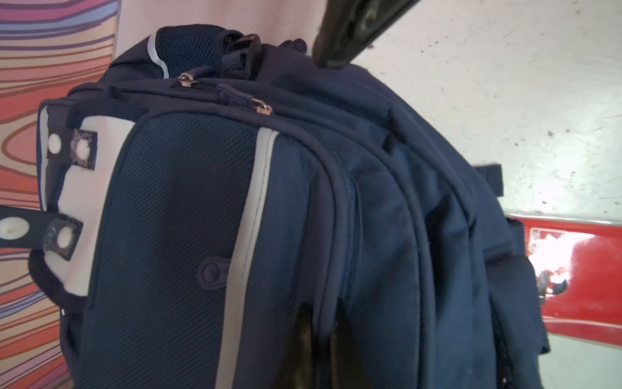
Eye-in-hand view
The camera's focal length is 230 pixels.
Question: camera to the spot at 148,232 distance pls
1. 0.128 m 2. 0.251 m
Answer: 1. 0.128 m

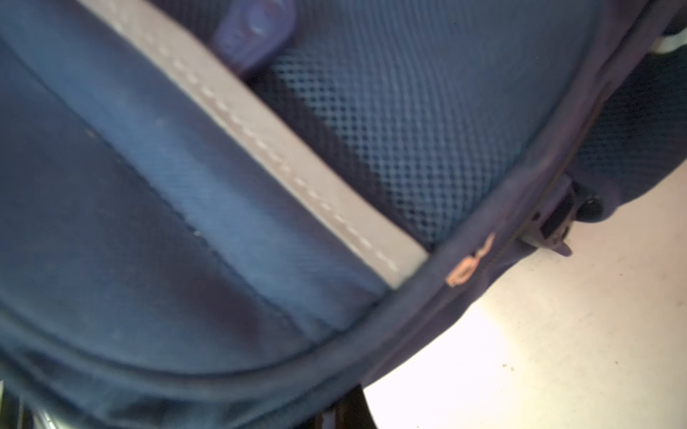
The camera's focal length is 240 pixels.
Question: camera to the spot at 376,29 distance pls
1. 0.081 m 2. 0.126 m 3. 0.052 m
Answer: 3. 0.052 m

